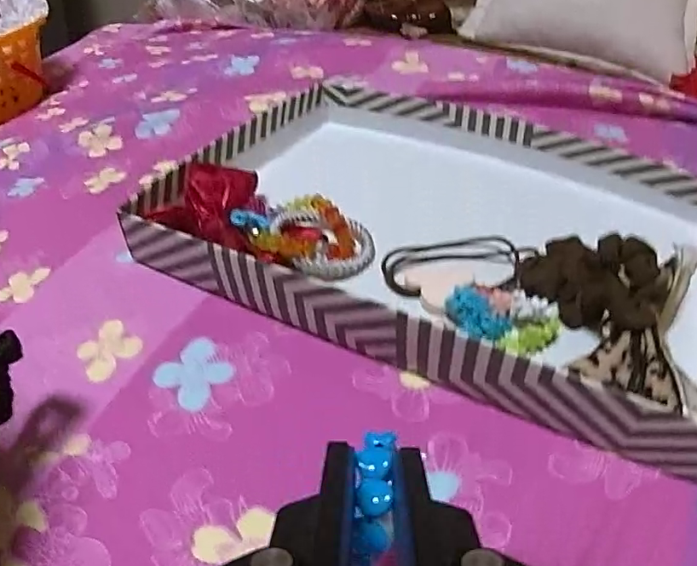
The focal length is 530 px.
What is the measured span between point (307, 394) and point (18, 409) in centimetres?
14.7

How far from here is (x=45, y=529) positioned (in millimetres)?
168

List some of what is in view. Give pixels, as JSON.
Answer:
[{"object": "blue bead bracelet", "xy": [371, 499]}]

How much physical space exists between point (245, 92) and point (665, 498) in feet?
1.709

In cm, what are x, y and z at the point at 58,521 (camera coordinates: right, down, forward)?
(-11.9, 9.4, 17.2)

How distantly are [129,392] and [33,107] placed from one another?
578mm

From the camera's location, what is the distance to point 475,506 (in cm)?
17.7

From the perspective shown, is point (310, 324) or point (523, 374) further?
point (310, 324)

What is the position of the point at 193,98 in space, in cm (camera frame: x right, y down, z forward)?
(-16.9, -20.5, 53.1)

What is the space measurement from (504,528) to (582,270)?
135mm

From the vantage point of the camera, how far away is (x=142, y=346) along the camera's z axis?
0.807 ft

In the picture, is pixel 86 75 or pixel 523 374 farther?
pixel 86 75

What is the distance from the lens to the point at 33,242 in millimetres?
330

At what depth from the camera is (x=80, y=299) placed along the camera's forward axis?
278 millimetres

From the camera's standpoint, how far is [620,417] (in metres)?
0.173

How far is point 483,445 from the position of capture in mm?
197

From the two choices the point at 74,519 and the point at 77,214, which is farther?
the point at 77,214

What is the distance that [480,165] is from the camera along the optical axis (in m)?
0.372
